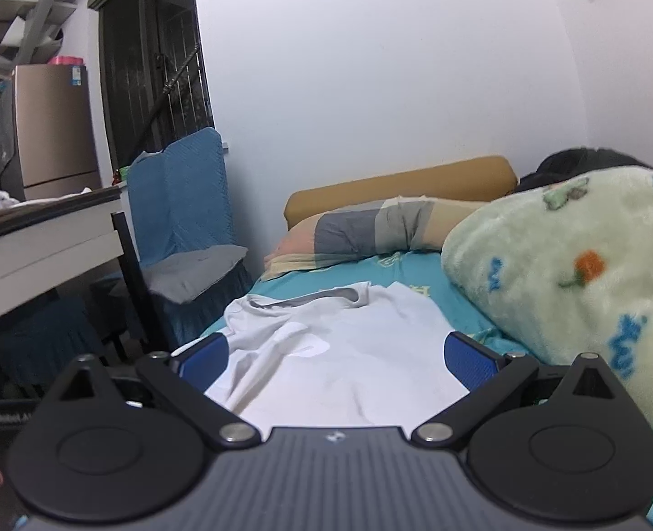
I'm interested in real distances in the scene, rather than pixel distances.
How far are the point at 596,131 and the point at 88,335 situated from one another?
6.419 ft

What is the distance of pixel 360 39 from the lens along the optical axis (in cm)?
105.6

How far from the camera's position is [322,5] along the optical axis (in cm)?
103.9

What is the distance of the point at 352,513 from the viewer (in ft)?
0.13

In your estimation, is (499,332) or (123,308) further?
(123,308)

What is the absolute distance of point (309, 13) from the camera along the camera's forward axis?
106.7cm

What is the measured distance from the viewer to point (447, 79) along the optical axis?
3.329 ft

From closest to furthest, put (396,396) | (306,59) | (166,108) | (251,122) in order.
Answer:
(396,396), (306,59), (251,122), (166,108)

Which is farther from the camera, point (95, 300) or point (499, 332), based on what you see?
point (95, 300)

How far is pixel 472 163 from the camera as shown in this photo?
1039 mm

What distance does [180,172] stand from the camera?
49.75 inches

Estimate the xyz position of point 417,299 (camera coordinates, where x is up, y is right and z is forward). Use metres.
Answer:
(-0.050, 0.134, 0.484)

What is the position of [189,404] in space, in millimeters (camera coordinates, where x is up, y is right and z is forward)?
(-31, -30, 65)

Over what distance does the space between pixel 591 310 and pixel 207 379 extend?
0.35 meters

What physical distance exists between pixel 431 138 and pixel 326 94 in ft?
1.42

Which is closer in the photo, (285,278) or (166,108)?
(285,278)

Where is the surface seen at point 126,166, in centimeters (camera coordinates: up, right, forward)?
(56.8, -116.8, 165.5)

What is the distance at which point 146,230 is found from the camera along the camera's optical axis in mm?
1494

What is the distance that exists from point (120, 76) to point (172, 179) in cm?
99.9

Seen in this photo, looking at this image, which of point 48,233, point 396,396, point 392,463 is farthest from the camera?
point 48,233

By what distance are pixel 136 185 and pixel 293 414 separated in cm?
156.1

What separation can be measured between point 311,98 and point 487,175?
71.4cm

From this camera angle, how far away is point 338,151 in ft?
4.01
